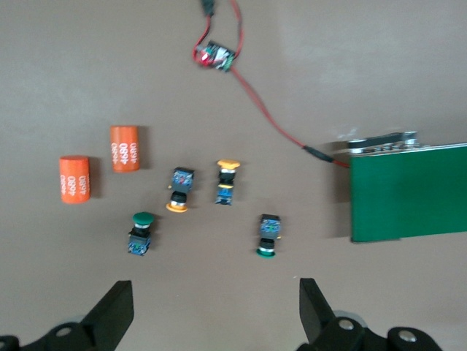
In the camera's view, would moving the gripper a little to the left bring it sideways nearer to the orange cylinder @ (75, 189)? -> yes
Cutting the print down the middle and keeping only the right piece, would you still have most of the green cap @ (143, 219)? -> no
